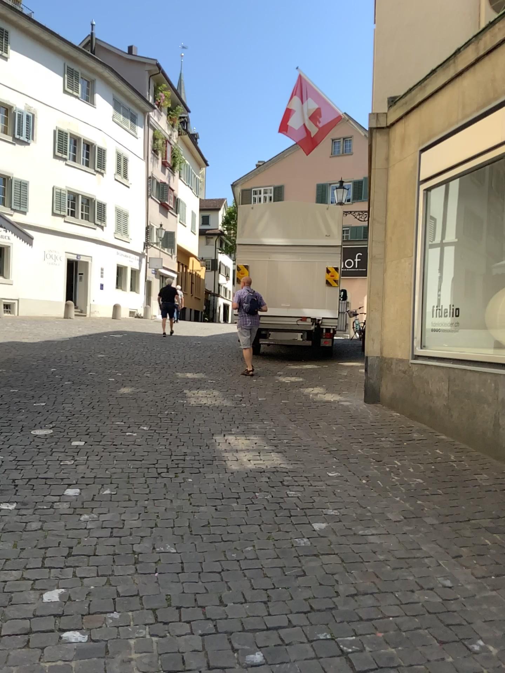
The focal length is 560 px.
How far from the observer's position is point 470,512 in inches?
146

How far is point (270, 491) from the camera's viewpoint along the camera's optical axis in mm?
3973

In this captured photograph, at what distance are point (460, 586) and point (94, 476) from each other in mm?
2561

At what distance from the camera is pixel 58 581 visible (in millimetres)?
2631

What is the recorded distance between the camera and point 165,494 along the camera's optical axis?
12.5 feet

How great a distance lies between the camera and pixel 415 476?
4.41 m

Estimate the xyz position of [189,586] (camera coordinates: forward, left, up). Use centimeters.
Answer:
(267, 31, -120)

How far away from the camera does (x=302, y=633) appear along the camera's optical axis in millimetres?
2344

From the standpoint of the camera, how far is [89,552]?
116 inches

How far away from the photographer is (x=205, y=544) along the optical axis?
311 cm

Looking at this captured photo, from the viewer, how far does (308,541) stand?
322 centimetres

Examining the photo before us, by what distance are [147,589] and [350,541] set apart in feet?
4.04

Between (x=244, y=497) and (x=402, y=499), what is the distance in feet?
3.64

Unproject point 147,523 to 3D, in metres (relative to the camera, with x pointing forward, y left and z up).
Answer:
(3.34, 0.63, -1.13)

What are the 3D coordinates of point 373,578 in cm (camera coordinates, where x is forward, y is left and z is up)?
(285, -61, -124)
